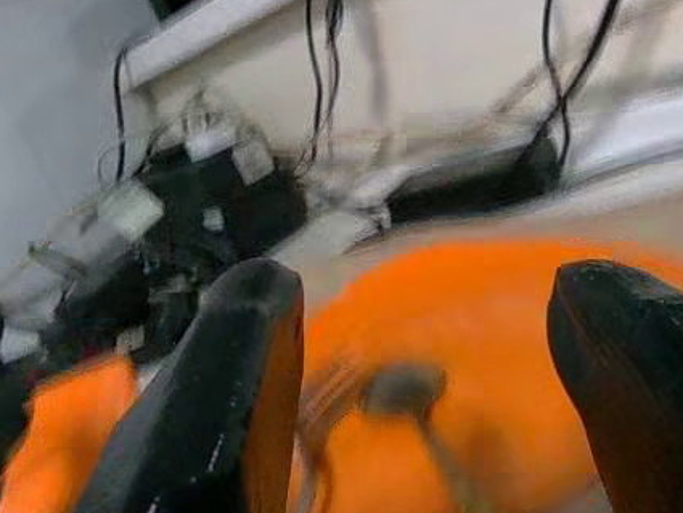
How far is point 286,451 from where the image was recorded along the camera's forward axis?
0.268 ft

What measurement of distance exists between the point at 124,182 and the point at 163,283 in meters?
0.143

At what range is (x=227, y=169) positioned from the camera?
0.612 m

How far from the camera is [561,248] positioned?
33.3 centimetres

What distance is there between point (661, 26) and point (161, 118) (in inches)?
23.58

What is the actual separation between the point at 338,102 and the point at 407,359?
1.189 ft

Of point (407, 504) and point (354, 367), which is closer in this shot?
point (407, 504)

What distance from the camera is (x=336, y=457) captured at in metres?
0.261

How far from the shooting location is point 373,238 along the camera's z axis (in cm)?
49.4

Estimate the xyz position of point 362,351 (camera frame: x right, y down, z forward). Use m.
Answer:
(0.011, 0.048, 0.328)

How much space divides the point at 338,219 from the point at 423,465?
0.383 metres

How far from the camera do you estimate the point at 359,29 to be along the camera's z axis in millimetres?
553

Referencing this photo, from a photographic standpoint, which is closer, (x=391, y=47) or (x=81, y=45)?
(x=391, y=47)

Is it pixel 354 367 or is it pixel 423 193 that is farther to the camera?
pixel 423 193

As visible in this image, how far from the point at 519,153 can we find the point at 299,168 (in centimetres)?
26.1

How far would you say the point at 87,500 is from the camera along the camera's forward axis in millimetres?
60

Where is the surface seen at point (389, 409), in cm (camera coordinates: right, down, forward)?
(2.1, 6.4, 27.4)

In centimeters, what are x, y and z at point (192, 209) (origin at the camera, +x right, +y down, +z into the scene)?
(-14.0, -4.4, 61.9)

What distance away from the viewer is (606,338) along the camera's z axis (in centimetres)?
7.9

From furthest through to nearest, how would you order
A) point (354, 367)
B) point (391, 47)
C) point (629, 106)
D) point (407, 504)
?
point (391, 47) > point (629, 106) > point (354, 367) > point (407, 504)

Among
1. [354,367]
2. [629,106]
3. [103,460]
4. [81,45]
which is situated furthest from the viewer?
[81,45]

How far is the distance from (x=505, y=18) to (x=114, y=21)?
1.806 ft

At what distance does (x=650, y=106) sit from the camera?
0.432 meters
